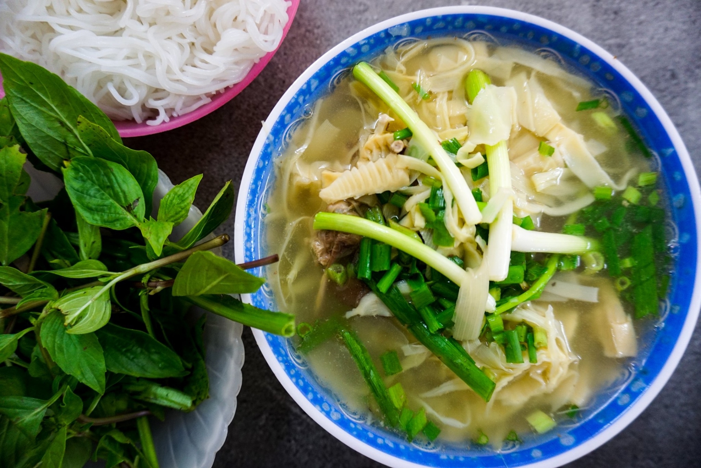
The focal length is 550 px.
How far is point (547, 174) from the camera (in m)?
0.286
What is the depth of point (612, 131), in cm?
29.2
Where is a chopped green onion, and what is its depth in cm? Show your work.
Pixel: (371, 376)
Opposite edges: (345, 329), (396, 425)
Size in pixels = sqrt((396 - 345)^2 + (425 - 329)^2) = 109 px
True size: about 5.6 cm
Depth = focal length * true size / size in pixels = 550 * 5.6 / 109 = 28.3 cm
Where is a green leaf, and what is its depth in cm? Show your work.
Pixel: (121, 157)
Opposite edges: (78, 120), (155, 185)
Size in pixels = sqrt((155 - 78)^2 + (185 - 120)^2) = 101 px
True size: about 4.3 cm
Depth = focal length * true size / size in pixels = 550 * 4.3 / 101 = 23.4 cm
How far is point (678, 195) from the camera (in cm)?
27.3
